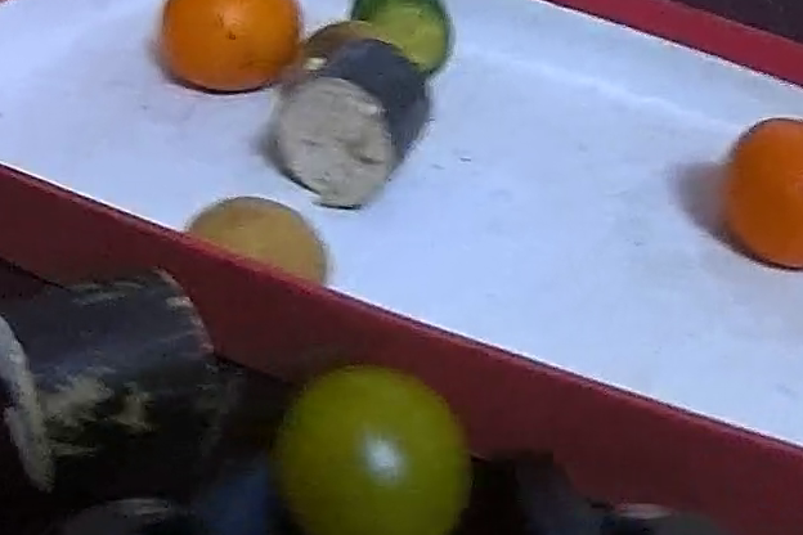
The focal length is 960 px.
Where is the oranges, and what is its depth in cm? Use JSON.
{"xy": [232, 26], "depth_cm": 26.6}
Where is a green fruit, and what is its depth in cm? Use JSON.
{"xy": [376, 467], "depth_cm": 12.5}
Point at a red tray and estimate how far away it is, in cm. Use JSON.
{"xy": [689, 448], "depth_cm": 14.4}
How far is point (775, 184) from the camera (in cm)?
22.5
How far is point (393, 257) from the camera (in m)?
0.22
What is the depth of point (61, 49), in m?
0.29
